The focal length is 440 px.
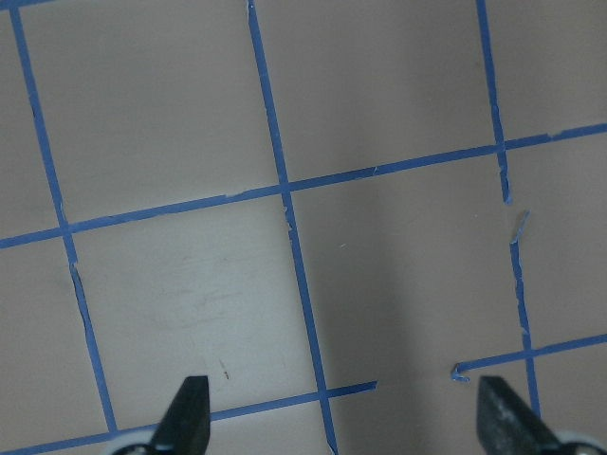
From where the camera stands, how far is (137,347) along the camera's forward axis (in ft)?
1.612

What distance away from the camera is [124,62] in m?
0.463

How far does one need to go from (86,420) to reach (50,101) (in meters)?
0.354

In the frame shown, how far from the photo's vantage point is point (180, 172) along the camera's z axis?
0.475 meters

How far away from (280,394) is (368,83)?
1.184ft

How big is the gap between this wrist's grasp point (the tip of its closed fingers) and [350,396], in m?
0.374

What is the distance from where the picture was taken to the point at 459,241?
49.4cm

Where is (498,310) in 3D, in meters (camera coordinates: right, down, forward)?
(0.220, 0.093, 0.503)

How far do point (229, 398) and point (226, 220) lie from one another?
204mm

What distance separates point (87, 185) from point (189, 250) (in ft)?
0.420

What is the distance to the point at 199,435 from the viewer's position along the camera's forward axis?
13.3 cm

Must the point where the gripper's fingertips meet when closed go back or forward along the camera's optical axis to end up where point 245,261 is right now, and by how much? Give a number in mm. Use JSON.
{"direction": "forward", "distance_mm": 327}

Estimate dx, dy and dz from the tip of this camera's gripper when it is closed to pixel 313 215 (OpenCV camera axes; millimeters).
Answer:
(-4, -72, 325)

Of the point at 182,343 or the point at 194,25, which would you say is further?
the point at 182,343

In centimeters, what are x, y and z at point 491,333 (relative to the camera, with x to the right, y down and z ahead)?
(21.3, 12.0, 50.5)

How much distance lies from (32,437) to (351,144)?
1.602ft

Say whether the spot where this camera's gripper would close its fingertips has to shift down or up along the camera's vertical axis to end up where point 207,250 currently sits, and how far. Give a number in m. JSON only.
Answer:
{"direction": "up", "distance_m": 0.034}

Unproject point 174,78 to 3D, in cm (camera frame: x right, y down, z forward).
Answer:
(-14.0, -16.0, 46.6)

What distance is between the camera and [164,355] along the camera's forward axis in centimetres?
49.3

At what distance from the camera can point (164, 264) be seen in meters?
0.483

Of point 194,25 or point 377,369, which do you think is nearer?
point 194,25

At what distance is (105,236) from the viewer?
0.478 metres

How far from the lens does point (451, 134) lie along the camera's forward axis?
0.482 m

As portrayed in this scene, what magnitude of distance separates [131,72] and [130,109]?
0.126 ft
